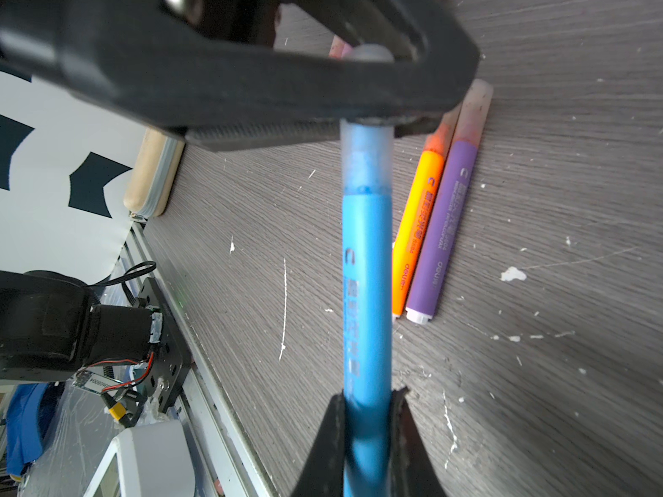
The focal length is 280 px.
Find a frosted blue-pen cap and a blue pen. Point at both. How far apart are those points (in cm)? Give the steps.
Frosted blue-pen cap: pixel (365, 159), depth ≈ 7.6 cm
Blue pen: pixel (365, 275), depth ≈ 7.8 cm
Difference in the image plane ≈ 2.9 cm
Depth difference = 7.8 − 7.6 = 0.2 cm
Total distance = √(difference in the image plane² + depth difference²) = √(2.9² + 0.2²) = 2.9 cm
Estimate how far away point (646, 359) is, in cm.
10.7
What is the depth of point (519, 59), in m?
0.17
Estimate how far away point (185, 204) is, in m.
0.42
